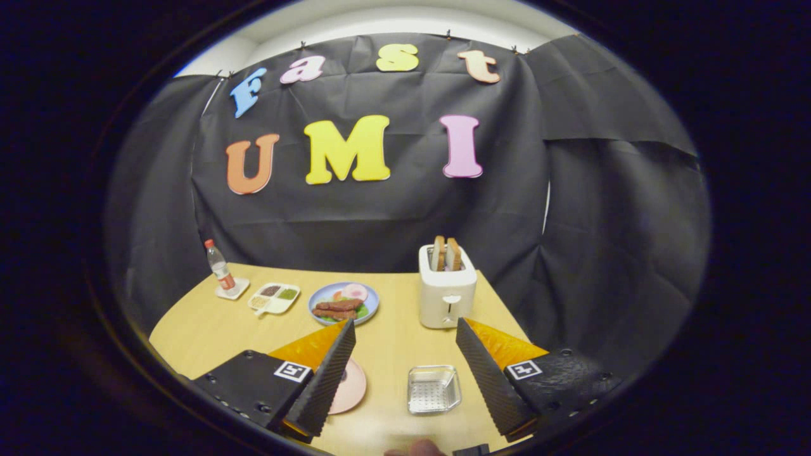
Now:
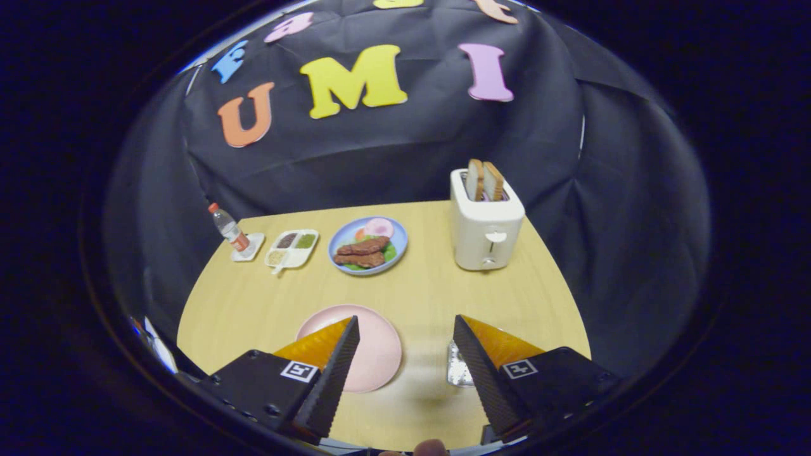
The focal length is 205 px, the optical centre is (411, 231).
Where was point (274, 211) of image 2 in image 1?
[261, 264]
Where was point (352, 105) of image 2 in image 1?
[342, 176]
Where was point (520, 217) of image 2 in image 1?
[473, 282]
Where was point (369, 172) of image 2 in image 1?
[350, 242]
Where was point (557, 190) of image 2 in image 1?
[524, 257]
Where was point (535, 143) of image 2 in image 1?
[501, 216]
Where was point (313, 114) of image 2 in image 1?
[308, 179]
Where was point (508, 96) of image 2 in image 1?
[477, 172]
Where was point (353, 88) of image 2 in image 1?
[345, 159]
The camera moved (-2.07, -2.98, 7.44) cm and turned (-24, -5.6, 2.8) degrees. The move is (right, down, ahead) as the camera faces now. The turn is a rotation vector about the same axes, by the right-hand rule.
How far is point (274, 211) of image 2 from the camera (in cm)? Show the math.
Same point in image 1: (261, 264)
Lens distortion: too large to triangulate
Estimated depth ≈ 78.0 cm
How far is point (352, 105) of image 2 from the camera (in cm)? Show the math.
Same point in image 1: (342, 176)
Lens distortion: too large to triangulate
Estimated depth ≈ 53.6 cm
